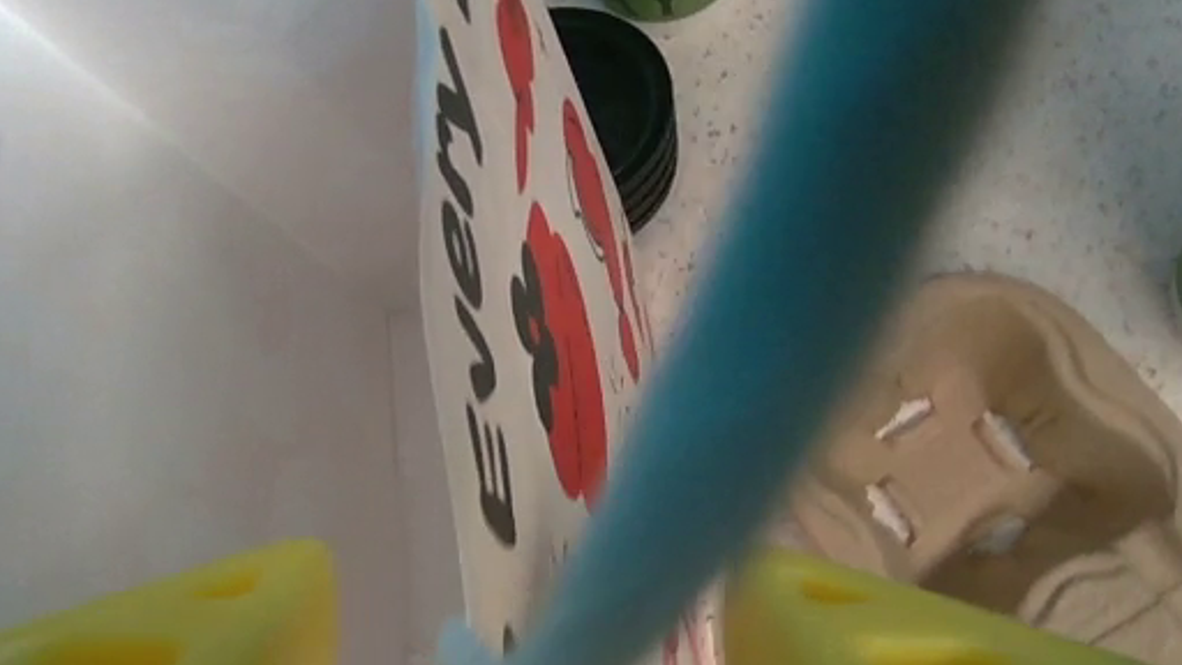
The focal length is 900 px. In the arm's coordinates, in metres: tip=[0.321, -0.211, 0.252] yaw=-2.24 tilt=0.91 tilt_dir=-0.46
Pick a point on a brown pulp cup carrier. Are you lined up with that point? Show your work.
Brown pulp cup carrier: at (1003, 467)
Spot straight below the gripper: (710, 631)
Error right in the picture ≈ 0.100 m
Error up in the picture ≈ 0.050 m
Picture right, in the arm's axes = (cos(yaw), sin(yaw)) = (cos(-2.24), sin(-2.24)) = (-0.620, -0.784)
Picture up, in the arm's axes = (-sin(yaw), cos(yaw)) = (0.784, -0.620)
Move = error right * picture right + error up * picture up = 0.100 * (-0.620, -0.784) + 0.050 * (0.784, -0.620) = (-0.023, -0.109) m
Goal = tip + move = (0.321, -0.211) + (-0.023, -0.109) = (0.298, -0.320) m
Distance to move = sqrt((-0.023)^2 + (-0.109)^2) = 0.111 m
Lined up (within 0.02 m)? 0.111 >= 0.02, so no
